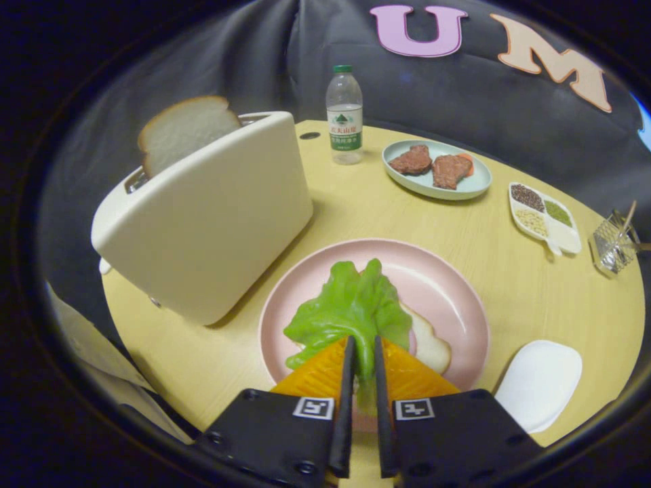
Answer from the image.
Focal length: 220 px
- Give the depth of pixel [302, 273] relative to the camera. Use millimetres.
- 211 mm.
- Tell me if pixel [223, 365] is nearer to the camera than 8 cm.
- No.
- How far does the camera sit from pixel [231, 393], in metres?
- 0.162 m.
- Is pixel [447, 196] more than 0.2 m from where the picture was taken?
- Yes.
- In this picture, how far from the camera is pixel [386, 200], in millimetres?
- 314 mm.
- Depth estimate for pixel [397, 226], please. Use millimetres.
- 279 mm.
